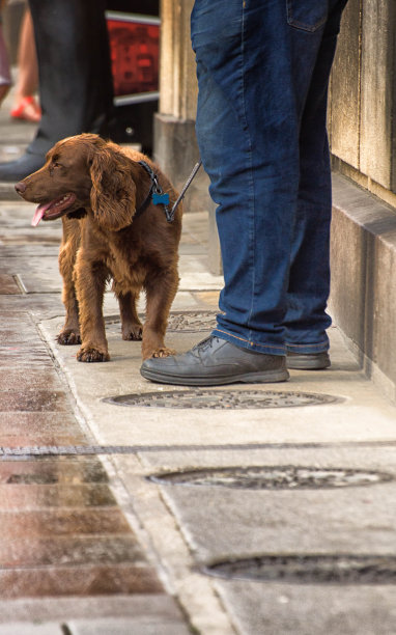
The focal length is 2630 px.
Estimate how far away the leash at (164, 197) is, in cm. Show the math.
Edges: (137, 162), (201, 162)
Actual size ~ 24.5 cm
Size in the image = 201 - 137 = 64 px
Distance from the camera = focal length * actual size / size in the image = 2630 * 24.5 / 64 = 1006.8 cm
